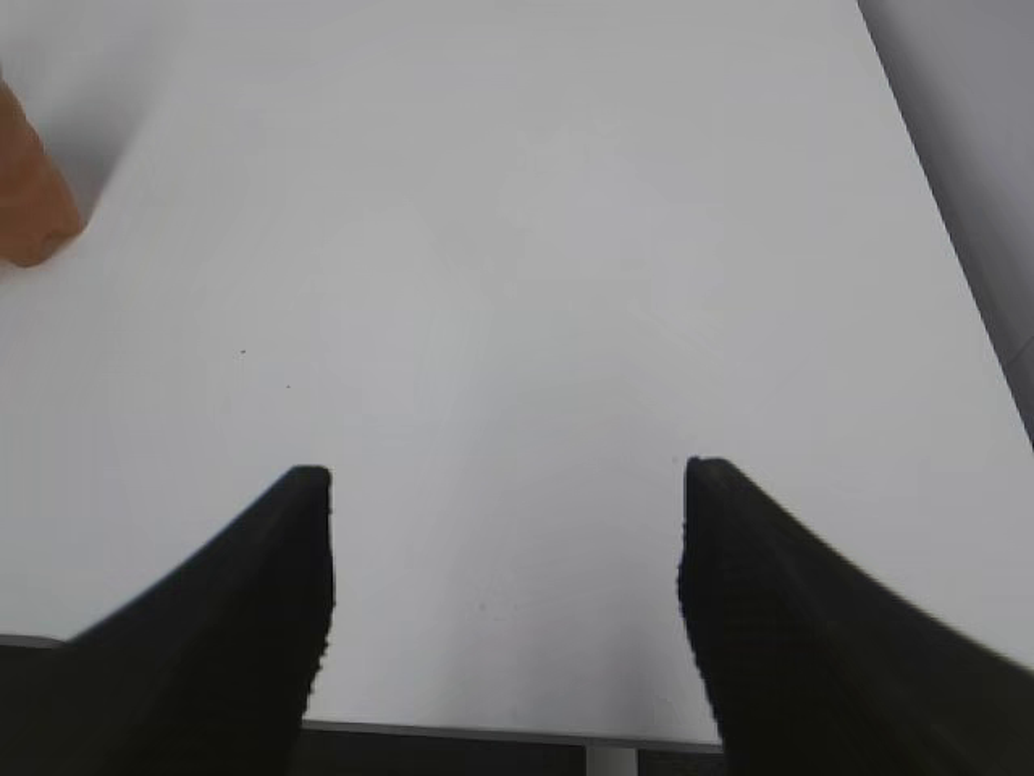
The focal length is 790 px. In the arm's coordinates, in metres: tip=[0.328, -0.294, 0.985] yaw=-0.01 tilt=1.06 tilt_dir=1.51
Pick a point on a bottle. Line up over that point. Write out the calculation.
Bottle: at (29, 185)
Where the gripper would land: (456, 768)
Error right in the picture ≈ -0.217 m
Error up in the picture ≈ 0.255 m
Picture right, in the arm's axes = (cos(yaw), sin(yaw)) = (cos(-0.01), sin(-0.01)) = (1.000, -0.010)
Picture up, in the arm's axes = (-sin(yaw), cos(yaw)) = (0.010, 1.000)
Move = error right · picture right + error up · picture up = -0.217 · (1.000, -0.010) + 0.255 · (0.010, 1.000) = (-0.214, 0.257) m
New position = tip + move = (0.328, -0.294) + (-0.214, 0.257) = (0.114, -0.037) m
Length of the move = √((-0.214)² + 0.257²) = 0.334 m
Already lined up (within 0.02 m)? 0.334 ≥ 0.02, so no
